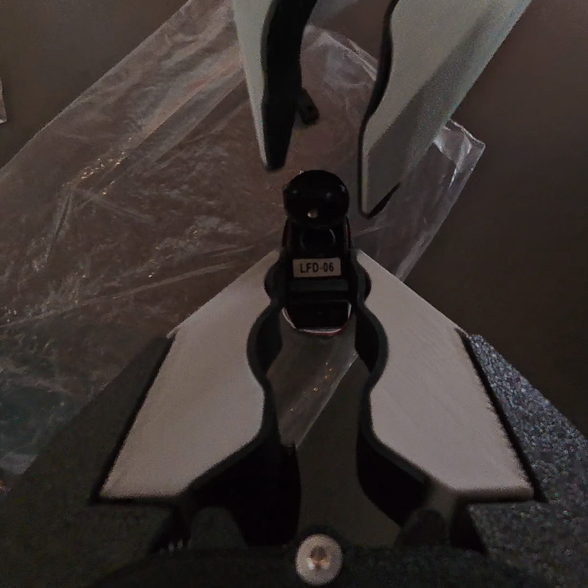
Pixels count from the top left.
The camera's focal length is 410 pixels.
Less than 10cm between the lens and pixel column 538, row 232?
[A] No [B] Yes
A
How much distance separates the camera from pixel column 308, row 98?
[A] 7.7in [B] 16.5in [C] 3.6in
A
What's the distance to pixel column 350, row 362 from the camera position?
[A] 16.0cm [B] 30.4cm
A
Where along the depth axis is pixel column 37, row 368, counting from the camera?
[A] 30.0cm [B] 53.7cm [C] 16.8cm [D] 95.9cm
C
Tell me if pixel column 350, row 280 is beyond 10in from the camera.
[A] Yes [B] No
B
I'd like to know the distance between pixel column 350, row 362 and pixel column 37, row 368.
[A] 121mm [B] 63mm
A
